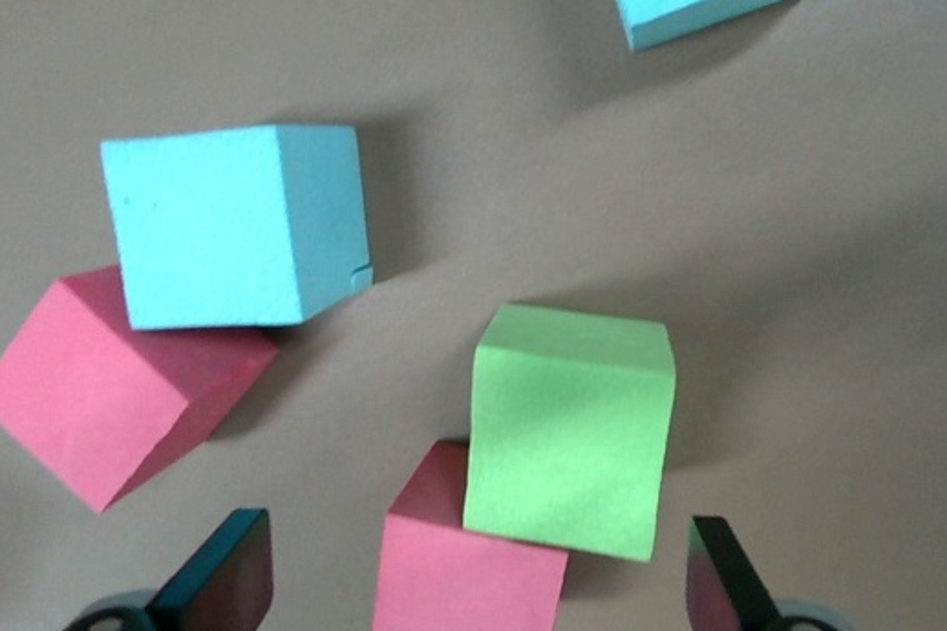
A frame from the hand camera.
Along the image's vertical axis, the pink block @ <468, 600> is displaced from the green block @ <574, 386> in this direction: down.
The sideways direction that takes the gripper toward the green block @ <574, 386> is right.
